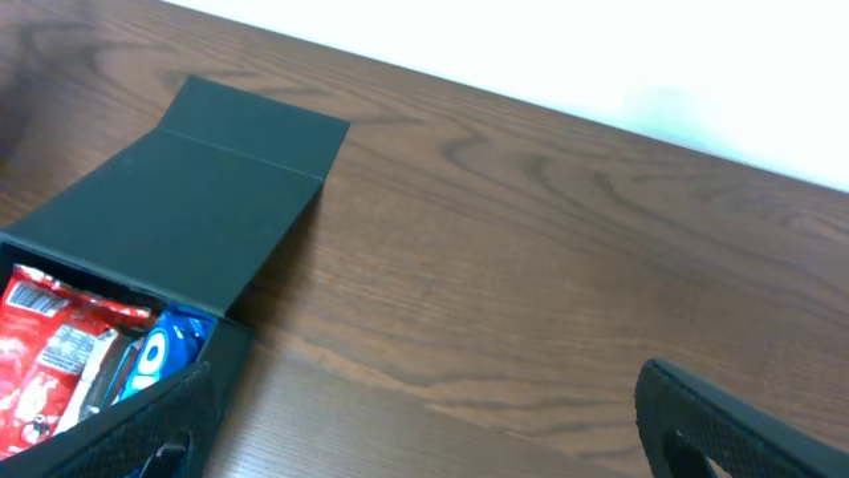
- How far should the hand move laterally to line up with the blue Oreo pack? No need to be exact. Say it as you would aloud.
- Nineteen centimetres left.
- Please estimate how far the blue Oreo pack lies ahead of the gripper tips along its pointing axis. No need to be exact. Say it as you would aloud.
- Nineteen centimetres.
